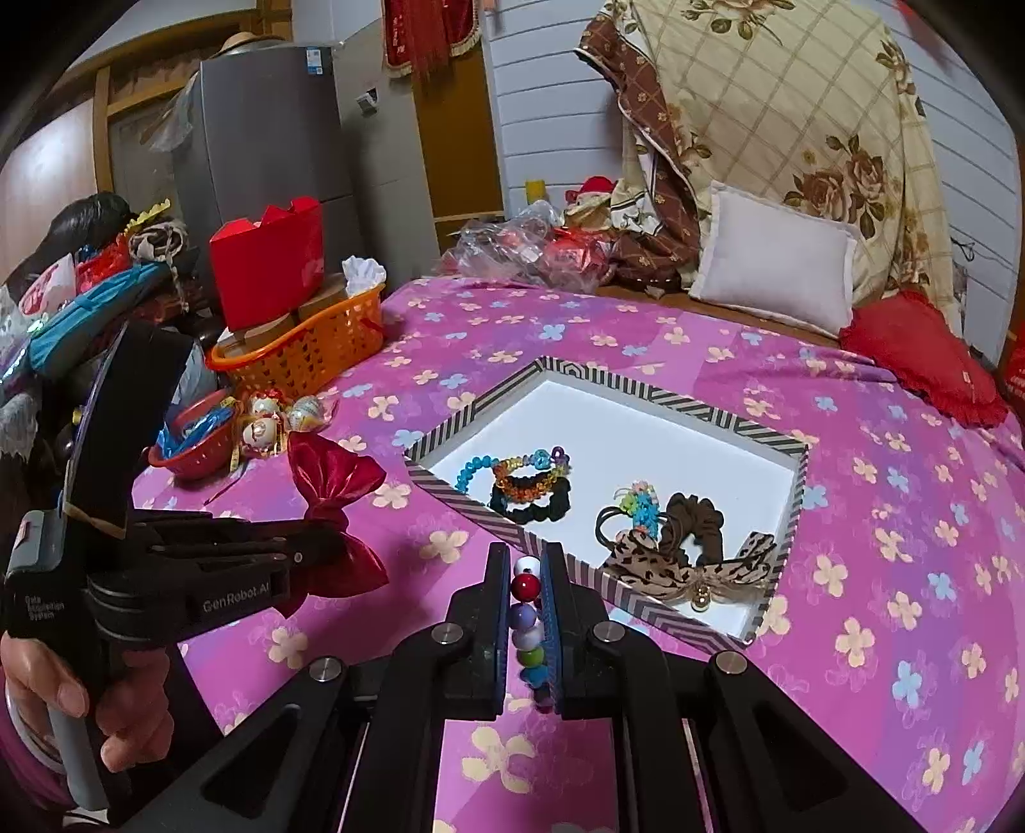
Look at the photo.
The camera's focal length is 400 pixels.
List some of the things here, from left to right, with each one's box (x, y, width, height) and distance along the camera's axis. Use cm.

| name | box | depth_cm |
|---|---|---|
| red plastic bowl | [148, 388, 88, 93] | 40.5 |
| orange plastic basket | [207, 286, 177, 114] | 52.3 |
| red paper bag | [210, 197, 114, 134] | 43.9 |
| striped box tray | [406, 356, 402, 297] | 40.7 |
| black beaded bracelet | [489, 477, 82, 48] | 33.0 |
| leopard print bow | [596, 507, 179, 102] | 23.7 |
| brown hair scrunchie | [659, 493, 65, 73] | 29.2 |
| white pillow | [690, 182, 169, 156] | 70.6 |

